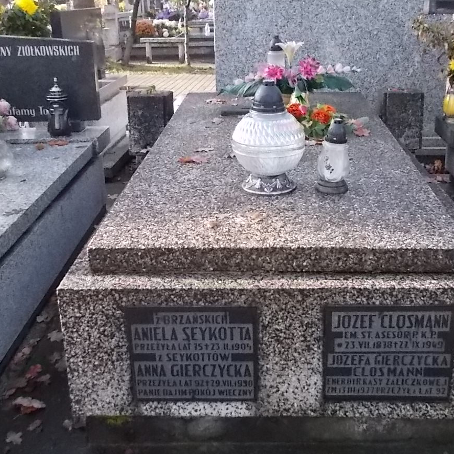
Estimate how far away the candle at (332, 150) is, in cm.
189.7
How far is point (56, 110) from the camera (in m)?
2.898
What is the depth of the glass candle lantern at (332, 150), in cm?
189.7
